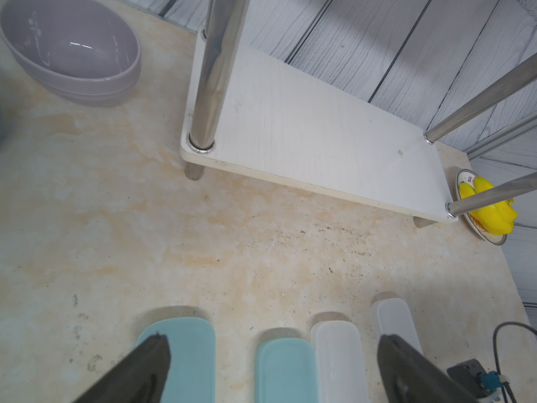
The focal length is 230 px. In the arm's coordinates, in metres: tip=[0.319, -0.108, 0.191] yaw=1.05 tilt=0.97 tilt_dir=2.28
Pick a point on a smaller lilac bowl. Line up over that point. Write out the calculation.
Smaller lilac bowl: pixel (72, 42)
Going straight down, the gripper lands at: (197, 329)
Gap right in the picture ≈ -0.177 m
Gap up in the picture ≈ 0.279 m
Picture right, in the arm's axes = (cos(yaw), sin(yaw)) = (cos(1.05), sin(1.05)) = (0.498, 0.867)
Picture up, in the arm's axes = (-sin(yaw), cos(yaw)) = (-0.867, 0.498)
Move = gap right · picture right + gap up · picture up = -0.177 · (0.498, 0.867) + 0.279 · (-0.867, 0.498) = (-0.330, -0.015) m
Target = tip + move = (0.319, -0.108) + (-0.330, -0.015) = (-0.011, -0.123) m
Distance to move = √((-0.330)² + (-0.015)²) = 0.330 m
Lined up before the move (within 0.02 m)? 0.330 ≥ 0.02, so no
